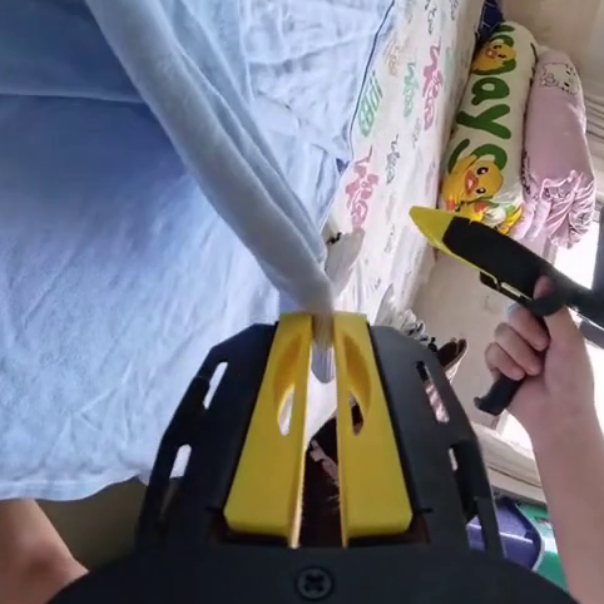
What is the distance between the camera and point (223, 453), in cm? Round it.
~7 centimetres
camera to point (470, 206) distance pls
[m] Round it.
~1.12 metres
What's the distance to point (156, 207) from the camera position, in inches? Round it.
~8 inches
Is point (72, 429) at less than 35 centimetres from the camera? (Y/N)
Y
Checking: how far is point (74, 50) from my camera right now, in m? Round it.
~0.11 metres
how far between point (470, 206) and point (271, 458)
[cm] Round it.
~126 centimetres
